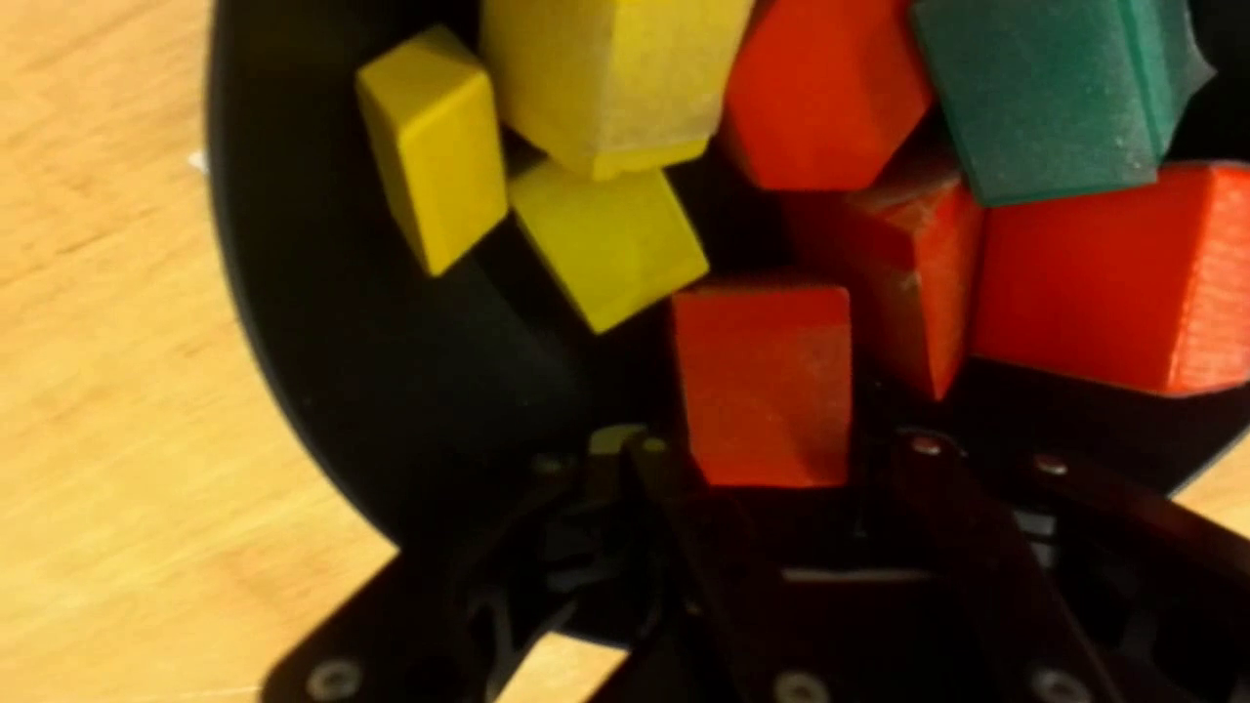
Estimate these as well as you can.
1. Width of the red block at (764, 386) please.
approximately 0.032 m
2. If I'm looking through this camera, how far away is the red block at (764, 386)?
approximately 0.136 m
